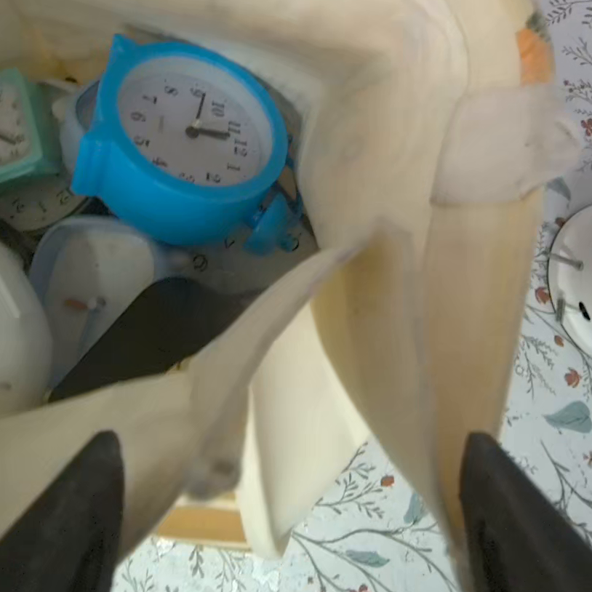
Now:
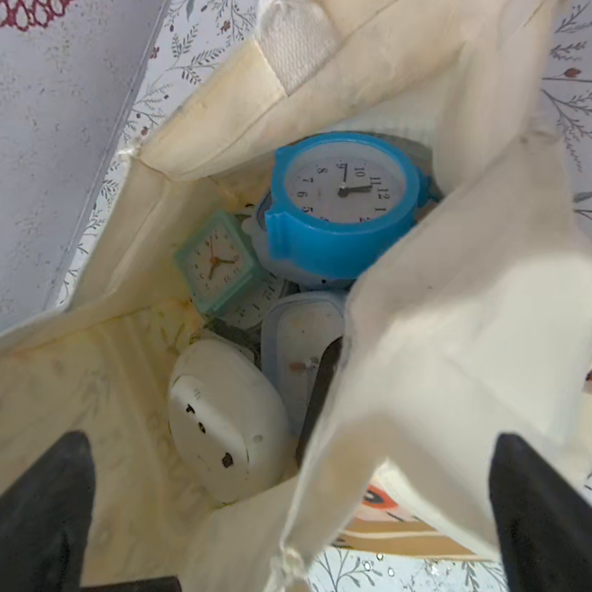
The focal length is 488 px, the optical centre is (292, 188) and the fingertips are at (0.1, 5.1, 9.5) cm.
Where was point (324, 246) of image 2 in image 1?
[153, 202]
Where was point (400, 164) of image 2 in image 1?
[270, 120]
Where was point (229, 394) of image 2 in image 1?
out of view
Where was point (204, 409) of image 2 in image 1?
out of view
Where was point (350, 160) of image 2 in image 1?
[210, 90]
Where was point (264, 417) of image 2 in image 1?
[22, 354]
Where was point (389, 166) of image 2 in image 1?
[256, 118]
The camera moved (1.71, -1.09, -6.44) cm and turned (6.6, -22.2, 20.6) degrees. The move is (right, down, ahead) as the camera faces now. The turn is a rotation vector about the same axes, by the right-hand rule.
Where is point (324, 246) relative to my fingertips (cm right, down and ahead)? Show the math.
Same point in image 1: (153, 202)
Lens distortion: small
Corrected for the turn = (153, 202) rotated by (-6.6, 22.2, -20.6) degrees = (365, 271)
Disparity in x = 365 - 324 = 41 px
Pixels from centre = 365 - 292 = 73 px
Depth = (focal length × move right - pixels from centre × move ahead) / disparity = (488 × 1.71 - 73 × (-6.44)) / 41 = (834.48 - (-470.12)) / 41 = 1304.6 / 41 = 31.8 cm
Right of the camera ≈ 2.1 cm
Down from the camera ≈ 3.6 cm
Offset = (right, down, depth) - fingertips = (2.1, 3.6, 31.8) - (0.1, 5.1, 9.5) = (2.0, -1.5, 22.3) cm
Between the fingers? no
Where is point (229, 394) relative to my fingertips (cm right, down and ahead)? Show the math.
Same point in image 1: out of view, so can't triangulate
Estimated depth ≈ 34.0 cm
Right of the camera ≈ -4.4 cm
Down from the camera ≈ 13.4 cm
Offset = (right, down, depth) - fingertips = (-4.4, 13.4, 34.0) - (0.1, 5.1, 9.5) = (-4.5, 8.3, 24.5) cm
Between the fingers? no
